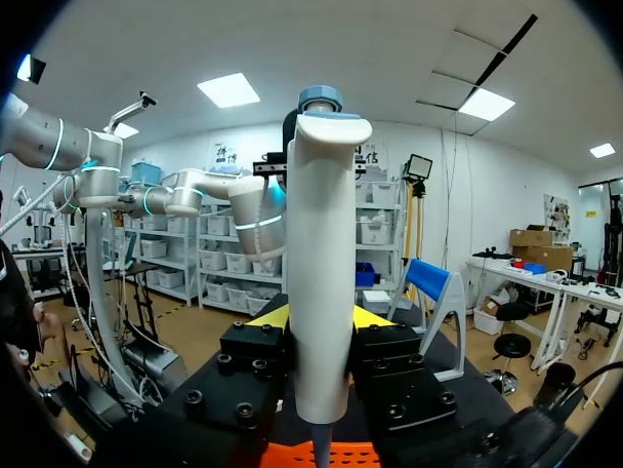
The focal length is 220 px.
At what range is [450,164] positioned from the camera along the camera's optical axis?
2477mm

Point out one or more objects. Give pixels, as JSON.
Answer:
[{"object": "pipette", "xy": [324, 245]}, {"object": "orange bin", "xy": [348, 459]}]

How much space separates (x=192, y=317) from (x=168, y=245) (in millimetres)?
1546

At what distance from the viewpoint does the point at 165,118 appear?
7.755ft

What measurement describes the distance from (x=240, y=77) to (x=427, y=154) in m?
2.544

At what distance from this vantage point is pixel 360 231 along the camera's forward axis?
2153 millimetres

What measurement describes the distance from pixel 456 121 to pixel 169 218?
417.2 cm

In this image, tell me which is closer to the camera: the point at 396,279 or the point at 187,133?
the point at 396,279

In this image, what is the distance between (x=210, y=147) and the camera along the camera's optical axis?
2.970 m

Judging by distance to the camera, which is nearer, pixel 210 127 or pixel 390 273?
pixel 390 273

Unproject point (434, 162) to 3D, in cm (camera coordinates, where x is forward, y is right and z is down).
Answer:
(251.1, 169.3, -97.7)

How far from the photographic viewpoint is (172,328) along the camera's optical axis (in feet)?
5.799

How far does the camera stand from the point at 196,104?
7.102 feet

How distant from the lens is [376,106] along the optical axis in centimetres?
224.9

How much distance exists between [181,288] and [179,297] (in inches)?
7.77

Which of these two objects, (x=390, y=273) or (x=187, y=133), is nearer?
(x=390, y=273)

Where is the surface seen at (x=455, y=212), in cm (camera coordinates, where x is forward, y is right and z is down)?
(248.2, 196.9, -27.7)

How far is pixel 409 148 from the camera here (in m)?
2.564
